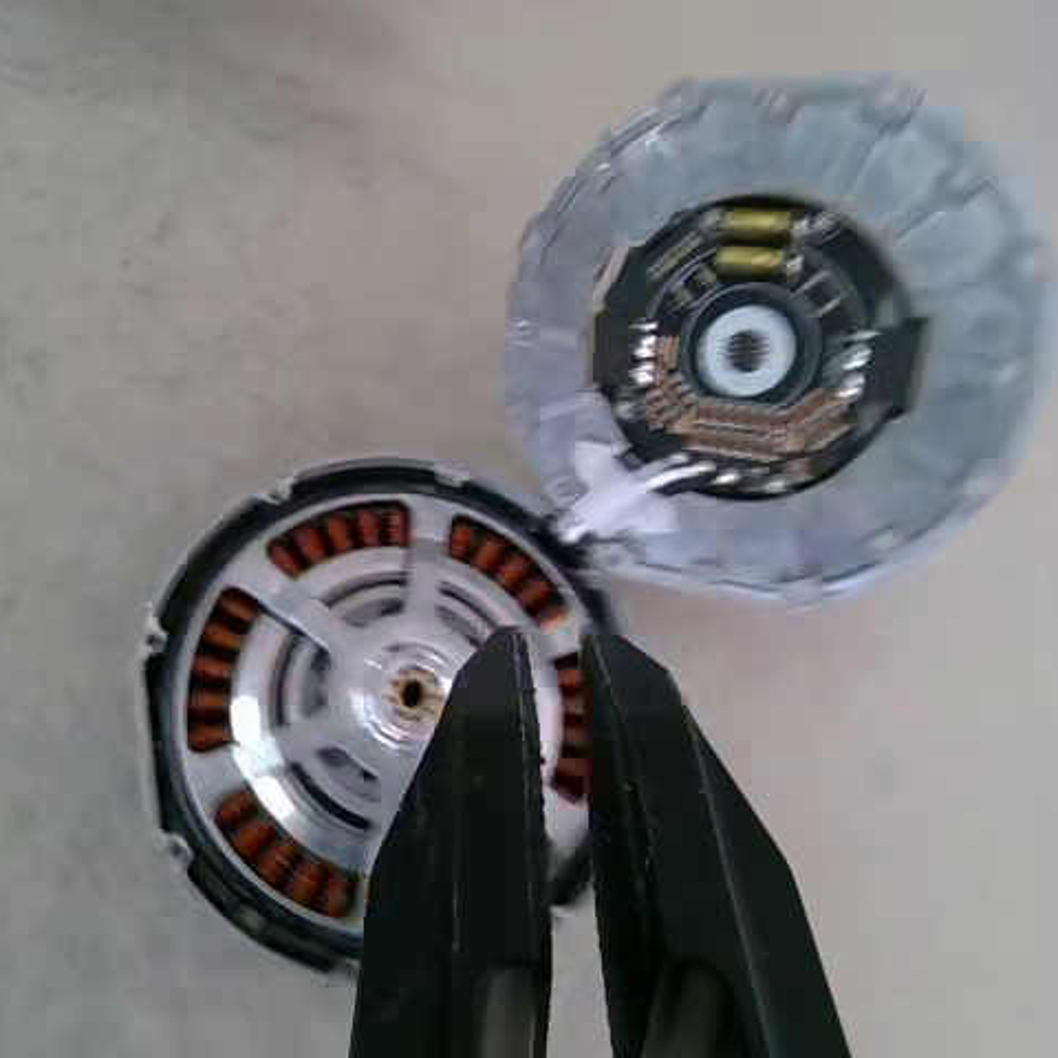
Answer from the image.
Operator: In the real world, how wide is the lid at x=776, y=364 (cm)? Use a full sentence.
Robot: The real-world width of the lid at x=776, y=364 is close to 7.3 cm.
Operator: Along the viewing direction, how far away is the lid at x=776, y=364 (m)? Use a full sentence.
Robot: The lid at x=776, y=364 is at a depth of 0.125 m.
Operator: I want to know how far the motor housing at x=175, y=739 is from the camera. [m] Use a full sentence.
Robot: The motor housing at x=175, y=739 lies at roughly 0.117 m from the camera.
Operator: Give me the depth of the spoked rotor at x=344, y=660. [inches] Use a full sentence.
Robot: The estimated depth of the spoked rotor at x=344, y=660 from the camera is 4.9 in.
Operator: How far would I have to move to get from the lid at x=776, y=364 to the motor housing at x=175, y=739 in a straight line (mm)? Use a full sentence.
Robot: In the real scene, the lid at x=776, y=364 and the motor housing at x=175, y=739 are separated by 99 mm, point to point.
